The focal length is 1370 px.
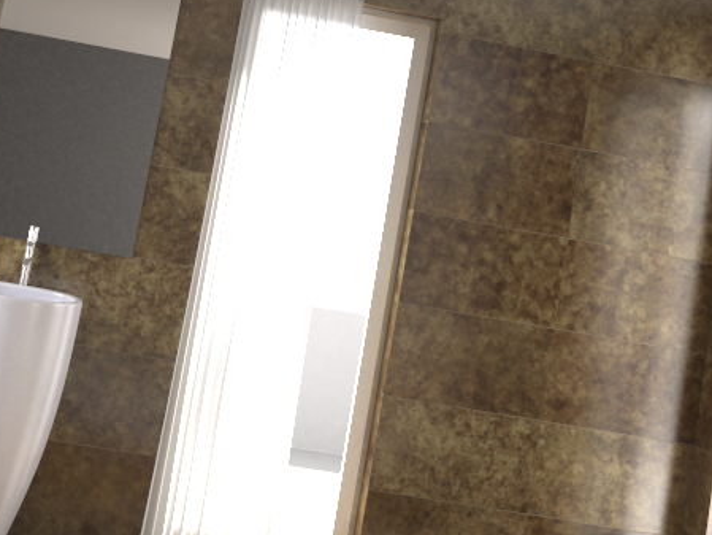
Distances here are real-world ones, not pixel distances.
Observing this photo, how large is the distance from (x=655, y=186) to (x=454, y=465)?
53.6 inches

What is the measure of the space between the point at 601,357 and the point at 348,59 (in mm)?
1550

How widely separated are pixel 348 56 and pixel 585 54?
0.98m

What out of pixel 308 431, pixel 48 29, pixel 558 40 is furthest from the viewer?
pixel 308 431

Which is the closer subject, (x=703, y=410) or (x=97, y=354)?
(x=97, y=354)

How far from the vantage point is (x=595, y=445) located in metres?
5.69

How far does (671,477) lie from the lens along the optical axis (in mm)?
5753

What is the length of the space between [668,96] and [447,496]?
181cm

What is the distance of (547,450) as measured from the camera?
5652 mm

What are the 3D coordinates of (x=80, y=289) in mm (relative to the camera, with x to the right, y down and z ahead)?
(-1048, 80, 5271)

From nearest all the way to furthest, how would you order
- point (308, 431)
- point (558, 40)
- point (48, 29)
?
point (48, 29) < point (558, 40) < point (308, 431)

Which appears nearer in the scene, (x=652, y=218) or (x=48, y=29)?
(x=48, y=29)

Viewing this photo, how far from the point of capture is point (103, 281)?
528cm

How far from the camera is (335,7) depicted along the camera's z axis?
533 centimetres

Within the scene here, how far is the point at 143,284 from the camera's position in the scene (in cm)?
531

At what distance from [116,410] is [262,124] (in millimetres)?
1204

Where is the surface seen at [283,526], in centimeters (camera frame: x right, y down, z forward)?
(-33, 110, 633)

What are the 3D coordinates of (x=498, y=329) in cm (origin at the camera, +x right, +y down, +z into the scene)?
(56, 23, 558)

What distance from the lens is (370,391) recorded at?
5.61m

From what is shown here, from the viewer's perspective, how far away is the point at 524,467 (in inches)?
222

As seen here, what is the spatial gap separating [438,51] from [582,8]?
0.62 metres

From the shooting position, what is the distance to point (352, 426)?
5.61m

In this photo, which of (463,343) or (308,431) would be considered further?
(308,431)
